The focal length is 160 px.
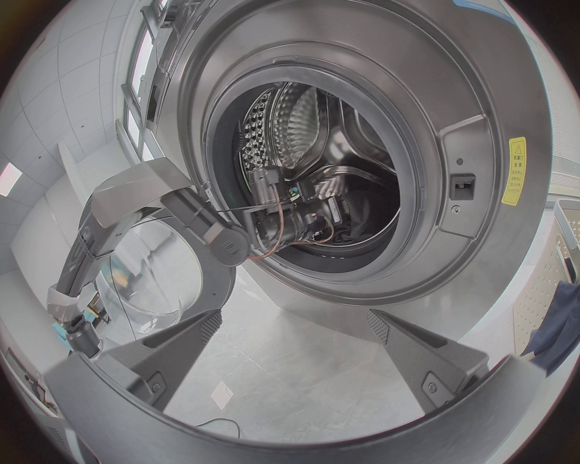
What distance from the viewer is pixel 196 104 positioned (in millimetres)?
160

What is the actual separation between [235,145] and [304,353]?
23.48 inches

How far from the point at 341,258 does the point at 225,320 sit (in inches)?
26.79

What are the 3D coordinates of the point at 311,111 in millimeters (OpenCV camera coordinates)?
(54, -315, 348)

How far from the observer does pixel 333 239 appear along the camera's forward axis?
0.334 m

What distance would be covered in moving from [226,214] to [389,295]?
33.6 centimetres

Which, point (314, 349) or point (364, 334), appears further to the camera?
point (314, 349)

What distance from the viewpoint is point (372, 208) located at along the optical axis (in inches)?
10.40

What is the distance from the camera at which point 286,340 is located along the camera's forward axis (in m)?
0.487

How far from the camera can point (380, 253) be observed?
0.588 feet

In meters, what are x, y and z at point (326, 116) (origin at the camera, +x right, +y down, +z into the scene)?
(0.088, -0.285, 0.332)

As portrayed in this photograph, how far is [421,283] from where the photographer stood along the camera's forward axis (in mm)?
158

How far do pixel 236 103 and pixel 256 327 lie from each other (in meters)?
0.703

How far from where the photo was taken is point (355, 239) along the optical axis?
292 mm

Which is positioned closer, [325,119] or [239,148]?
[239,148]

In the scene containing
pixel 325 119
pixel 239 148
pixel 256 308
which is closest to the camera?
pixel 239 148

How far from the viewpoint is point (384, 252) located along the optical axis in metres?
0.166

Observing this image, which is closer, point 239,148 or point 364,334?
point 239,148

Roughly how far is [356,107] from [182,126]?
0.878 feet

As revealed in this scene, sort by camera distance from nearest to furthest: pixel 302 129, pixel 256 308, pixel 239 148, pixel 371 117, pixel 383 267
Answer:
pixel 371 117 → pixel 383 267 → pixel 239 148 → pixel 302 129 → pixel 256 308

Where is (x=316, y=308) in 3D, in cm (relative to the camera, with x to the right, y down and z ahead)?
(6.7, 20.1, 38.0)

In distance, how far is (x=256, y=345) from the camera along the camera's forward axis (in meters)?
0.510

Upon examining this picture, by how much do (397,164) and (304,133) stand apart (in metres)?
0.379
